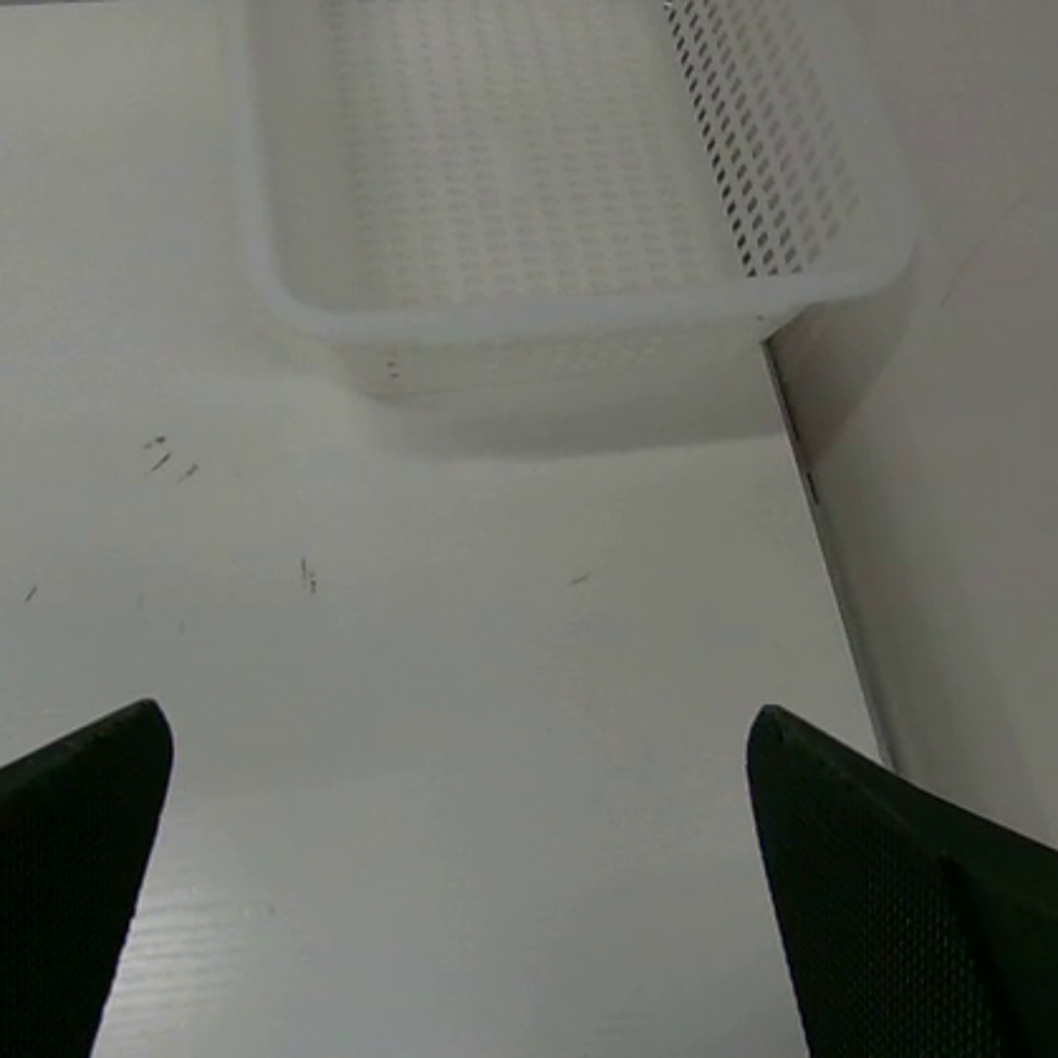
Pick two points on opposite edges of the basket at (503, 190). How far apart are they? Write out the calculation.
Physical size ≈ 26.0 cm
Edge pixels: (243, 198), (907, 198)
Size in the image = 907 − 243 = 664 px
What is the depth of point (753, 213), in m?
0.478
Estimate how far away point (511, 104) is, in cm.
52.5
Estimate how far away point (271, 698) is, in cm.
41.2
